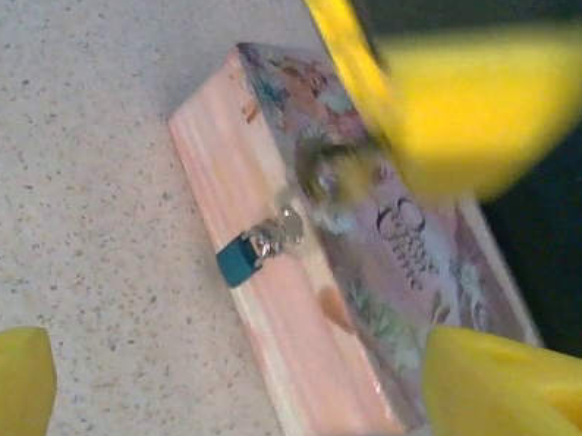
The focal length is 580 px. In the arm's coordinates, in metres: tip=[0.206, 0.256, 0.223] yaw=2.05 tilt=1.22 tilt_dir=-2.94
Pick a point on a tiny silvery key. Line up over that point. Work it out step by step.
Tiny silvery key: pixel (327, 172)
Going straight down, the gripper lands: left of the image
Gap right in the image: about 0.166 m
Gap up in the image: about 0.178 m
Image right, in the arm's axes = (cos(yaw), sin(yaw)) = (cos(2.05), sin(2.05)) = (-0.461, 0.887)
Image up, in the arm's axes = (-sin(yaw), cos(yaw)) = (-0.887, -0.461)
Move = gap right * image right + gap up * image up = 0.166 * (-0.461, 0.887) + 0.178 * (-0.887, -0.461) = (-0.234, 0.065) m
Target = tip + move = (0.206, 0.256) + (-0.234, 0.065) = (-0.028, 0.321) m
Distance to move = sqrt((-0.234)^2 + 0.065^2) = 0.243 m
Lined up before the move (within 0.02 m)? 0.243 >= 0.02, so no
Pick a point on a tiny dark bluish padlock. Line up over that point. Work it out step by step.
Tiny dark bluish padlock: pixel (238, 259)
Going straight down, the gripper lands: left of the image
Gap right in the image: about 0.136 m
Gap up in the image: about 0.131 m
Image right, in the arm's axes = (cos(yaw), sin(yaw)) = (cos(2.05), sin(2.05)) = (-0.461, 0.887)
Image up, in the arm's axes = (-sin(yaw), cos(yaw)) = (-0.887, -0.461)
Move = gap right * image right + gap up * image up = 0.136 * (-0.461, 0.887) + 0.131 * (-0.887, -0.461) = (-0.179, 0.060) m
Target = tip + move = (0.206, 0.256) + (-0.179, 0.060) = (0.027, 0.316) m
Distance to move = sqrt((-0.179)^2 + 0.060^2) = 0.189 m
Lined up before the move (within 0.02 m)? 0.189 >= 0.02, so no
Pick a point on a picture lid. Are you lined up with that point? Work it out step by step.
Picture lid: pixel (403, 254)
Going straight down, the gripper lands: left of the image
Gap right in the image: about 0.227 m
Gap up in the image: about 0.139 m
Image right, in the arm's axes = (cos(yaw), sin(yaw)) = (cos(2.05), sin(2.05)) = (-0.461, 0.887)
Image up, in the arm's axes = (-sin(yaw), cos(yaw)) = (-0.887, -0.461)
Move = gap right * image right + gap up * image up = 0.227 * (-0.461, 0.887) + 0.139 * (-0.887, -0.461) = (-0.228, 0.137) m
Target = tip + move = (0.206, 0.256) + (-0.228, 0.137) = (-0.022, 0.393) m
Distance to move = sqrt((-0.228)^2 + 0.137^2) = 0.266 m
Lined up (within 0.02 m)? 0.266 >= 0.02, so no
